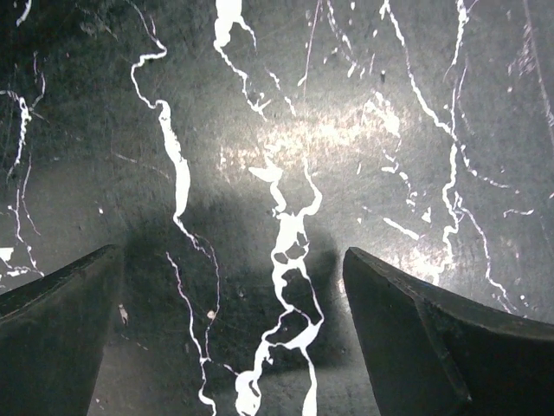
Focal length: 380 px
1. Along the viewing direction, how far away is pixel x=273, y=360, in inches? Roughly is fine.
I'd say 6 inches.
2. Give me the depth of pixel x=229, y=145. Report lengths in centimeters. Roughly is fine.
It's 16 centimeters away.
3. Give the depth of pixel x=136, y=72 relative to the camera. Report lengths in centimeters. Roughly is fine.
It's 15 centimeters away.
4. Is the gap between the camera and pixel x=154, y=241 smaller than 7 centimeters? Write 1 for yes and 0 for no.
0
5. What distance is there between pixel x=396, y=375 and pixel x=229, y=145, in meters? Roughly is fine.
~0.10 meters
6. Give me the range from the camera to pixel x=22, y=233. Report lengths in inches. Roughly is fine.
The depth is 6 inches.
